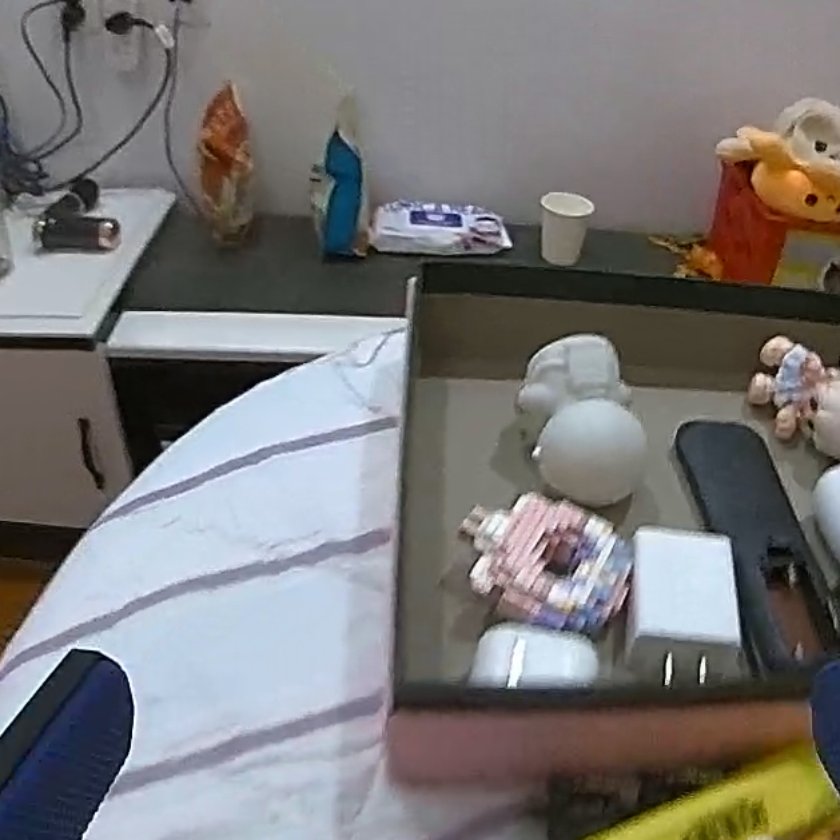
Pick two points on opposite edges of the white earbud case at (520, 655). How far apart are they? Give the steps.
Real size ≈ 4.3 cm
Edge pixels: (475, 654), (599, 658)
Size in pixels = √((599 - 475)² + (658 - 654)²) = 124 px
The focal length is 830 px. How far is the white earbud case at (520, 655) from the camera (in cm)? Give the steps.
Distance from the camera = focal length × real size / size in pixels = 830 × 4.3 / 124 = 28.8 cm
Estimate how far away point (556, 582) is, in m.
0.287
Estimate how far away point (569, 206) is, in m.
1.136
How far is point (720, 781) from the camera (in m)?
0.239
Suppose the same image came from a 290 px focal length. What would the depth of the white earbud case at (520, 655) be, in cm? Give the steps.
Distance from the camera = focal length × real size / size in pixels = 290 × 4.3 / 124 = 10.1 cm
